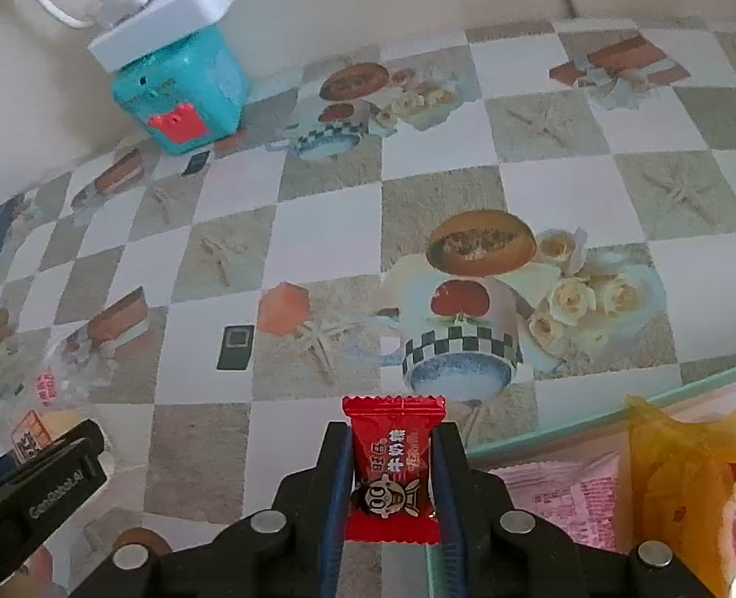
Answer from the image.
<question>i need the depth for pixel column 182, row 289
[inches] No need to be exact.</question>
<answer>10 inches</answer>
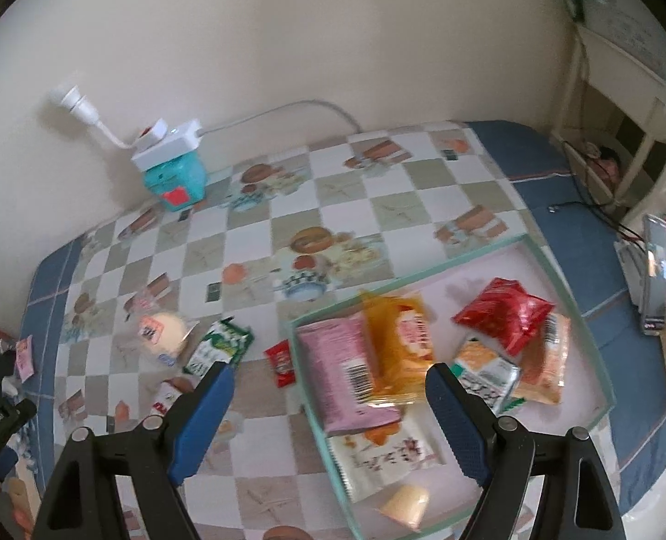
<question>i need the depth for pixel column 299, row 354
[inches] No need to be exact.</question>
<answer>10 inches</answer>
